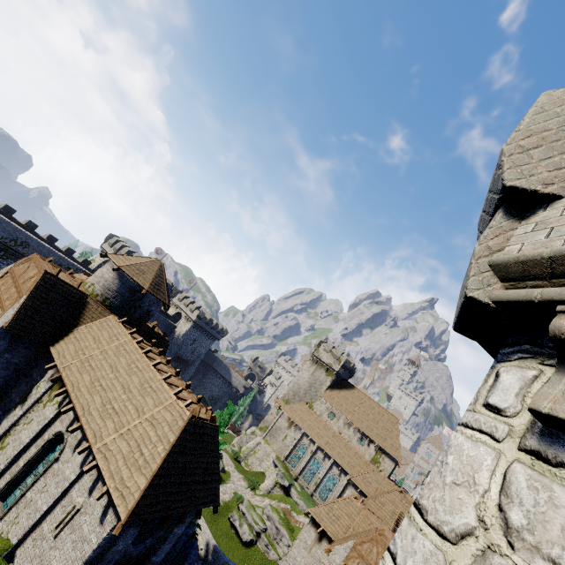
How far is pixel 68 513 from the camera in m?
11.8

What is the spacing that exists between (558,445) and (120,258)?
24710mm

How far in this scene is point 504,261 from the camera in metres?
2.77

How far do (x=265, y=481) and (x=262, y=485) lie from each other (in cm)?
57

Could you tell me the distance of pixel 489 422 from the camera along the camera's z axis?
2.36 metres

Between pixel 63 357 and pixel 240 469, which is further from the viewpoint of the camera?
pixel 240 469

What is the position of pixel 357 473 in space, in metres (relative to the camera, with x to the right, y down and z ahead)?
(10.87, 27.84, 41.16)

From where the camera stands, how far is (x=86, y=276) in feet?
78.9

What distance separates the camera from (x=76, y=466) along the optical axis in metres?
12.7

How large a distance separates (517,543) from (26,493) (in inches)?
754

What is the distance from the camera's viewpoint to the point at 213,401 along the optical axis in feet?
231

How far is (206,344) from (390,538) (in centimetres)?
5064

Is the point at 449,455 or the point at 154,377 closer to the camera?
the point at 449,455

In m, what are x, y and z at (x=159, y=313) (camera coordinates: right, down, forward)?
(-26.66, 6.78, 61.16)

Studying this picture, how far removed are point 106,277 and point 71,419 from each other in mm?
9886

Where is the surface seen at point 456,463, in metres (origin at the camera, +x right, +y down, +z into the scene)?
(1.44, 1.50, 2.34)

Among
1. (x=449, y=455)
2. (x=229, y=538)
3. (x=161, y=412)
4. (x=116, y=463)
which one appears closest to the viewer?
(x=449, y=455)

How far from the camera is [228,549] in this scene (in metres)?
26.9

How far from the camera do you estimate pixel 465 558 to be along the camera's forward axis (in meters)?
1.87

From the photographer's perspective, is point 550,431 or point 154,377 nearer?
point 550,431

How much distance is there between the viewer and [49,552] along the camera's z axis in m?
11.3

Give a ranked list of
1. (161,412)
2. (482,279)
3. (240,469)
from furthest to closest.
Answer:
(240,469)
(161,412)
(482,279)

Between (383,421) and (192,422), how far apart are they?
141 ft
